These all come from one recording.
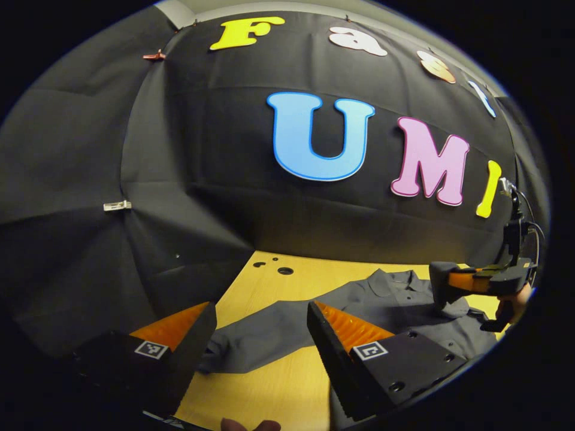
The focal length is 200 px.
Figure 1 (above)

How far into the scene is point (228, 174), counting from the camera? About 59.7 cm
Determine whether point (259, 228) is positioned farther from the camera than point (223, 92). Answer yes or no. Yes
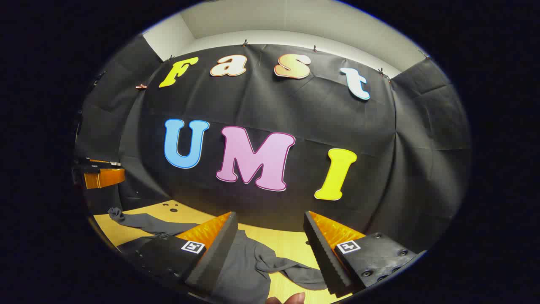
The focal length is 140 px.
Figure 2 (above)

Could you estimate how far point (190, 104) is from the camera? About 61.1 cm
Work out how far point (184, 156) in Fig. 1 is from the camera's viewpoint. About 56.5 cm
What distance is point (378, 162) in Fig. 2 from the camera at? About 58.4 cm
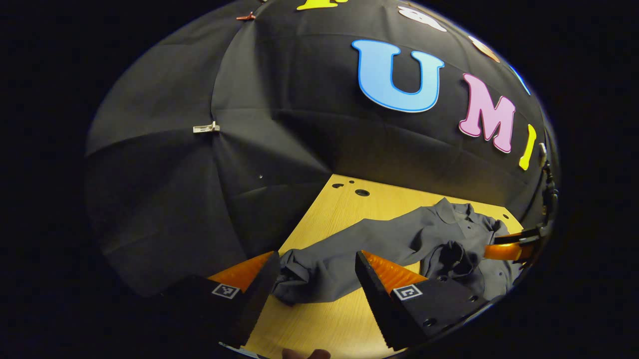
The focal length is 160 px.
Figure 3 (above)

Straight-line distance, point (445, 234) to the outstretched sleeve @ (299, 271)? About 38.2 cm
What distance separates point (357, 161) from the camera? About 62.7 cm
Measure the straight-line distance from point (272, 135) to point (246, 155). About 13.2 cm
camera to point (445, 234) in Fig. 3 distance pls About 30.8 cm
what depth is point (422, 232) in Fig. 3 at About 31.6 cm
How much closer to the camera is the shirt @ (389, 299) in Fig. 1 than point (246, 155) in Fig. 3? 8.7 cm
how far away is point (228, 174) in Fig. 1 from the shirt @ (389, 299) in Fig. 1 About 67.5 cm
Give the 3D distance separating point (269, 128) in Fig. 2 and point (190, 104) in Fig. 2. About 47.7 cm
